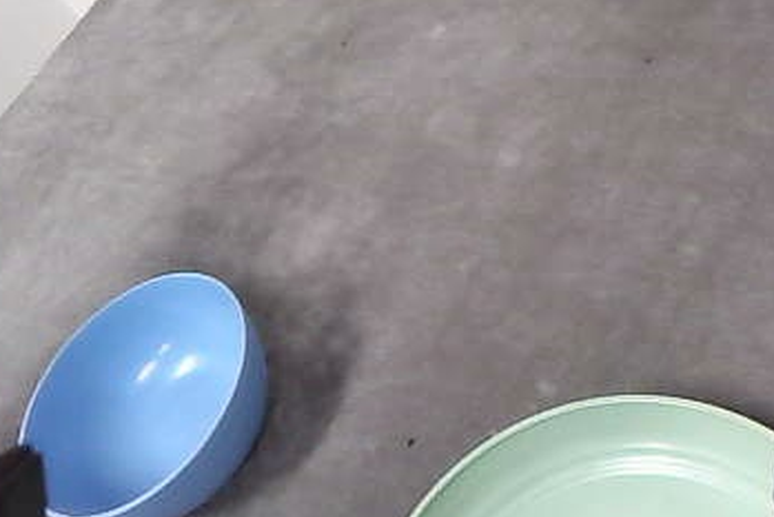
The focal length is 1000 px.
Query: How far must the arm move sideways so the gripper is aligned with the bowl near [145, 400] (millimeters)?
Result: 143 to the left
Query: How much approach distance remains between the fingertips and the bowl (millimeters)? Number only.
Result: 368
